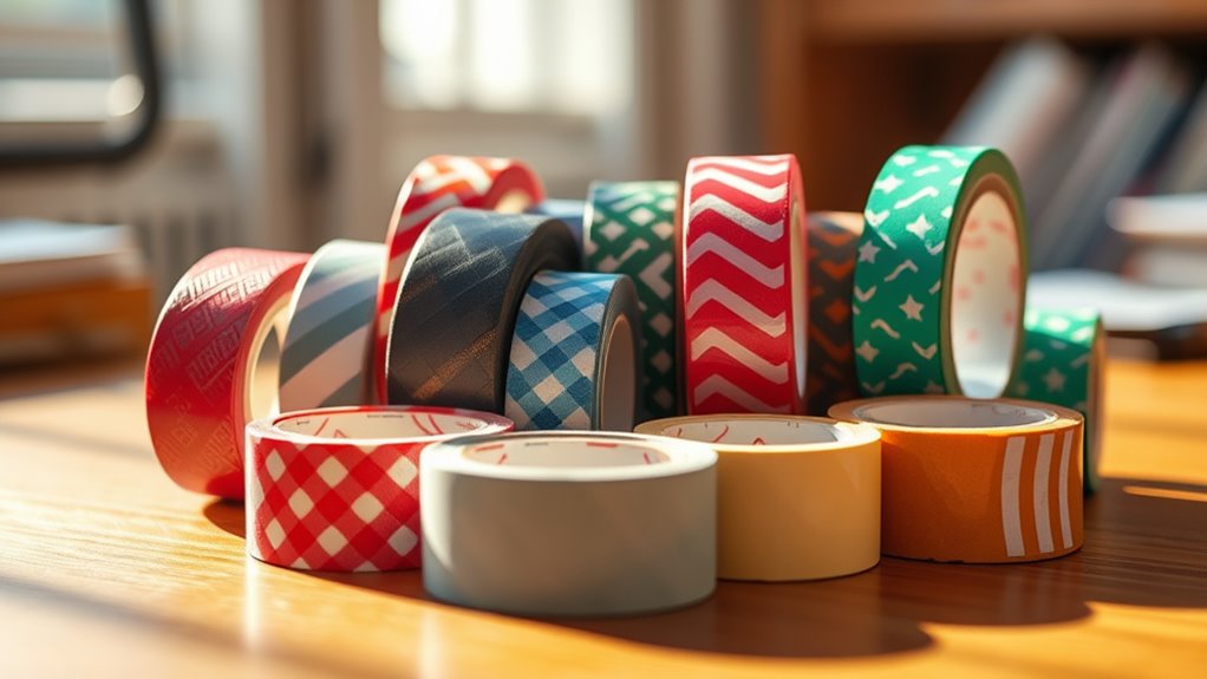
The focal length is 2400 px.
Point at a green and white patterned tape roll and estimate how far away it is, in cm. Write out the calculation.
Pixel: (940, 274)
Endpoints: (928, 392), (954, 147)
Apparent span = √((954 - 928)² + (392 - 147)²) = 246 px
True span ≈ 5.5 cm
Distance = focal length × true span / apparent span = 2400 × 5.5 / 246 = 53.7 cm
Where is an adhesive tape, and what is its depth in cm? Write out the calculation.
Pixel: (569, 523)
Endpoints: (423, 521), (715, 526)
Apparent span = √((715 - 423)² + (526 - 521)²) = 292 px
True span ≈ 5.4 cm
Distance = focal length × true span / apparent span = 2400 × 5.4 / 292 = 44.4 cm
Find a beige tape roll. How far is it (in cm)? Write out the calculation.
Pixel: (788, 493)
Endpoints: (656, 419), (878, 550)
Apparent span = √((878 - 656)² + (550 - 419)²) = 258 px
True span ≈ 5.0 cm
Distance = focal length × true span / apparent span = 2400 × 5.0 / 258 = 46.5 cm
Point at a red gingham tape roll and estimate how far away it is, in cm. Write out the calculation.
Pixel: (345, 483)
Endpoints: (249, 528), (504, 417)
Apparent span = √((504 - 249)² + (528 - 417)²) = 278 px
True span ≈ 5.5 cm
Distance = focal length × true span / apparent span = 2400 × 5.5 / 278 = 47.5 cm
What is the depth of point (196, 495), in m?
0.56
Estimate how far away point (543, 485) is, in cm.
43.5
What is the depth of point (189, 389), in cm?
52.6
